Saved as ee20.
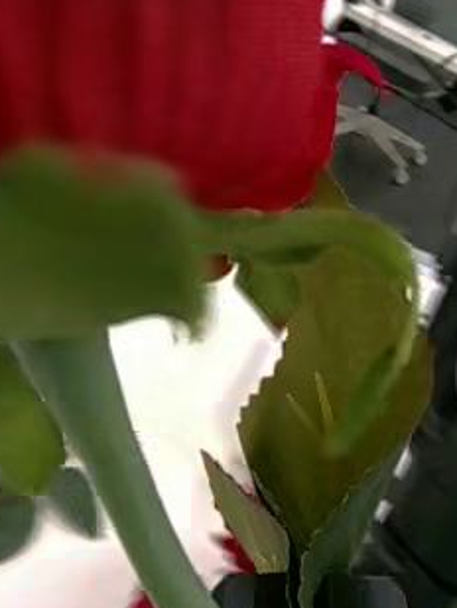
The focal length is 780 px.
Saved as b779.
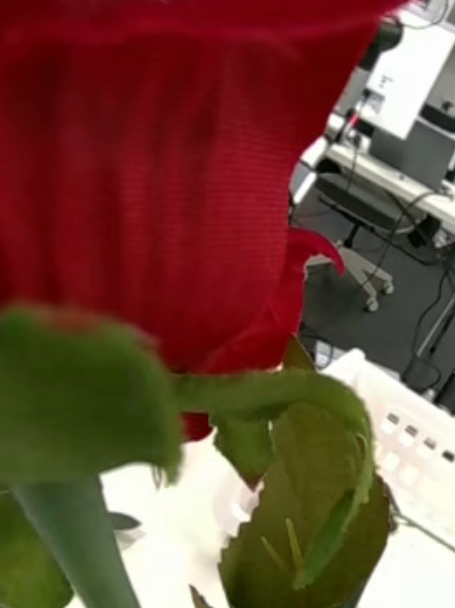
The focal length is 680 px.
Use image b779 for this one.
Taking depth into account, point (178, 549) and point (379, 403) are thirty-one centimetres apart.
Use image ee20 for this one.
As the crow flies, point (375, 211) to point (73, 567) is two hundred seventy-six centimetres.
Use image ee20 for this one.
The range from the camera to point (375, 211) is three hundred fourteen centimetres.
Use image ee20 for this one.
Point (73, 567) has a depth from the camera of fifty-three centimetres.
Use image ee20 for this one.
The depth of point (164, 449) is sixty-three centimetres.
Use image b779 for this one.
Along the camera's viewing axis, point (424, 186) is two hundred eighty-six centimetres out.
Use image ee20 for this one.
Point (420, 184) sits three hundred fifty-two centimetres from the camera.
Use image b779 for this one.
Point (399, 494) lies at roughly seventy-five centimetres from the camera.
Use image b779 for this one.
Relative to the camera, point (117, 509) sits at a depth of fifty-nine centimetres.
